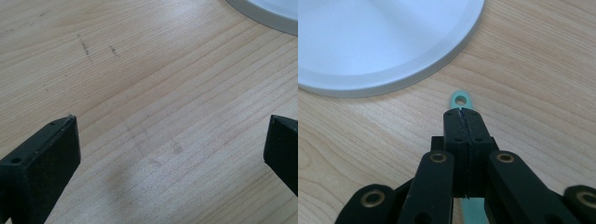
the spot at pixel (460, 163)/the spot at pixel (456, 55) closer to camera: spot at pixel (460, 163)
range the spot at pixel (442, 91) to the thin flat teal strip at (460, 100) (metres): 0.015
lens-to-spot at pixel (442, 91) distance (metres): 0.148
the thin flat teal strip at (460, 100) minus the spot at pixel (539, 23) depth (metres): -0.023
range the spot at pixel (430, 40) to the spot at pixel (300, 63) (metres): 0.099
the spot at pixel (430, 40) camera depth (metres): 0.153
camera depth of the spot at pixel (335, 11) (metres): 0.164
